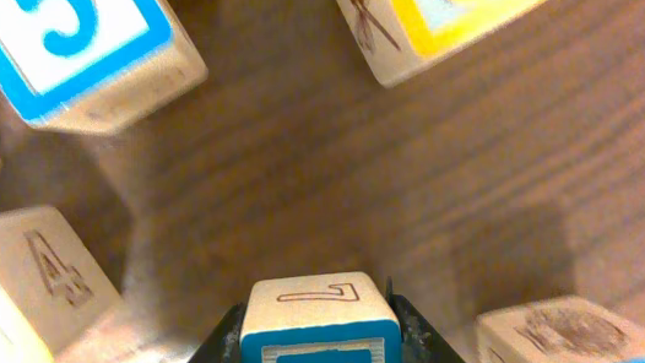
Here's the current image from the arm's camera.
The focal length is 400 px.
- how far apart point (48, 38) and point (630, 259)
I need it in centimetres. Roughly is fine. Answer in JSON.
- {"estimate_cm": 15}
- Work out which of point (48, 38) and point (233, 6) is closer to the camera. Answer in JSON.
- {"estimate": "point (48, 38)"}
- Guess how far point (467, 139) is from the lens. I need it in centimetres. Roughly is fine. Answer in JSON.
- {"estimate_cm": 10}
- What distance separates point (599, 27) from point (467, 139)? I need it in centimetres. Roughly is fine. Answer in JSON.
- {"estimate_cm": 5}
